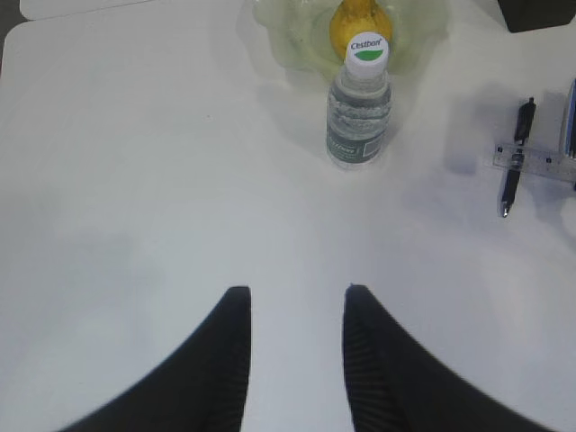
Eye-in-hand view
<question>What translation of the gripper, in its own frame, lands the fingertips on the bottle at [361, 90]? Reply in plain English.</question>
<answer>Move the gripper 5.5 cm to the right, 2.8 cm up and 26.6 cm forward.</answer>
